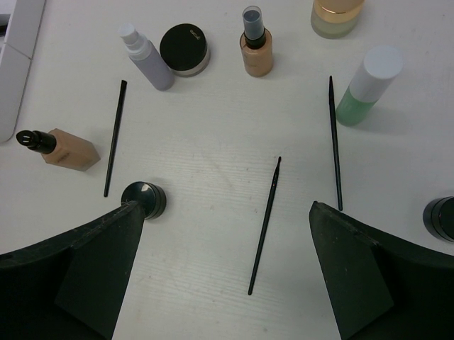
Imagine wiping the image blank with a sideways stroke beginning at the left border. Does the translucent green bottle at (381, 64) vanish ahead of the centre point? no
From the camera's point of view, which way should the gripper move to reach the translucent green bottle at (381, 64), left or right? right
